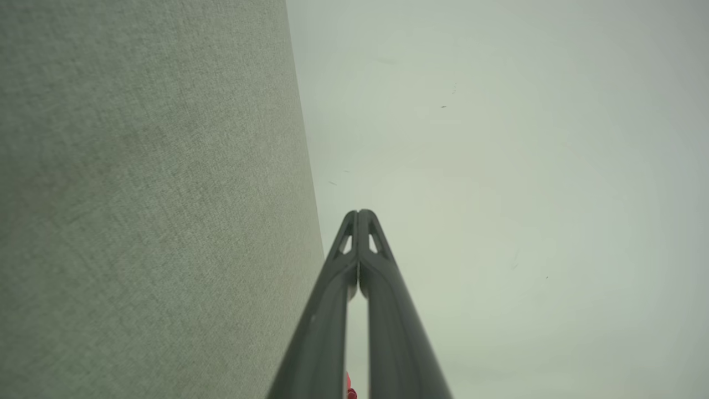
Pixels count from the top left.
**Estimate the camera's range to point (499, 72).
A. 28.8 centimeters
B. 46.3 centimeters**
B

**Which one is closer up, point (90, 371) or point (219, 66)?
A. point (90, 371)
B. point (219, 66)**
A

**Compare point (190, 212) with point (503, 112): which one is closer to the camera?
A. point (190, 212)
B. point (503, 112)**
A

**Given point (522, 37) and point (203, 212), return the one closer to the camera.
A. point (203, 212)
B. point (522, 37)**
A

**How far does point (203, 212) sit from point (90, 371)?
A. 16.6 centimeters
B. 11.8 centimeters
C. 23.3 centimeters
D. 8.4 centimeters**
B

